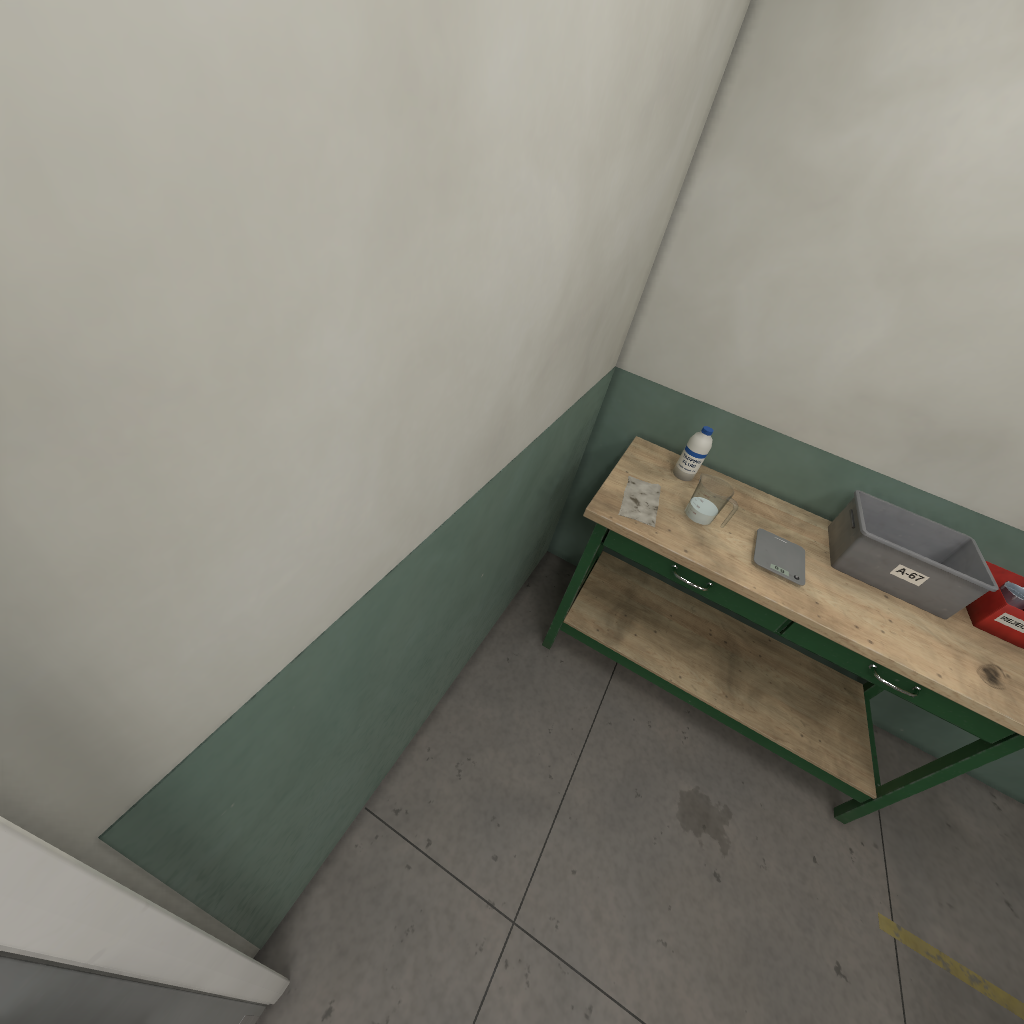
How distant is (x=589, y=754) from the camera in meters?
1.831

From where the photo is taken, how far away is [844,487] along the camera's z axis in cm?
173.9

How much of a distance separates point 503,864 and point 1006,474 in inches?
83.23

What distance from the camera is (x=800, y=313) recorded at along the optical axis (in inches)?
60.31

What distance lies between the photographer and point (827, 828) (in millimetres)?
1806

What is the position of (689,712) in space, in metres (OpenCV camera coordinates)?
(0.812, 0.917, 2.063)

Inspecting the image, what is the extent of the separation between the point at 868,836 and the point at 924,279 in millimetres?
2065

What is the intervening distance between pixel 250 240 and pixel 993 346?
76.85 inches

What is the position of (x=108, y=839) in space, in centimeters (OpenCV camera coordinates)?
(-46.7, 37.9, 52.2)

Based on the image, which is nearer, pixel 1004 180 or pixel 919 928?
pixel 1004 180

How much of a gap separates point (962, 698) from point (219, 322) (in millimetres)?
1895

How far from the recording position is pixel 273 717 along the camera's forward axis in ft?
2.388

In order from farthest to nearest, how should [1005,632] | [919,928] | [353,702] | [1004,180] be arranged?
[919,928] > [1005,632] > [1004,180] > [353,702]

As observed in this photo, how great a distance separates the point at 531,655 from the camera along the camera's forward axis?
211.6cm

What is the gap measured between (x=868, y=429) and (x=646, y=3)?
4.816 feet

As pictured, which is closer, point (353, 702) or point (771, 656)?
point (353, 702)

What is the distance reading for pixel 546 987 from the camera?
4.302 ft

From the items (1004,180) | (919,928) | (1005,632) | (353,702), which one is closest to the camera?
(353,702)

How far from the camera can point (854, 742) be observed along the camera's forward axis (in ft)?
6.034

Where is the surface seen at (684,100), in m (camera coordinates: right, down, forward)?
(0.432, -1.031, 1.130)

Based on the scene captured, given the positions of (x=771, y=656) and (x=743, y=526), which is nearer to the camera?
(x=743, y=526)

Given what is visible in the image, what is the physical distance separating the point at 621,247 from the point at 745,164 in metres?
0.591

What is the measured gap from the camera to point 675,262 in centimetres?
162.6
